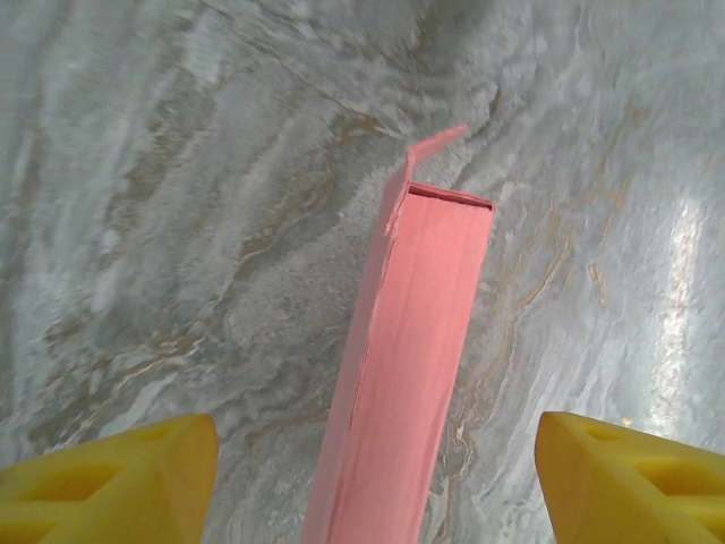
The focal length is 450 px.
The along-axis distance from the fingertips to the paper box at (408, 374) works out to 6 cm.
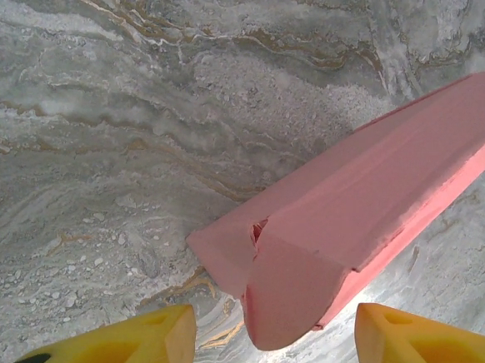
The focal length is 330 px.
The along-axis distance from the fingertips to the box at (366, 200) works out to 2 cm.
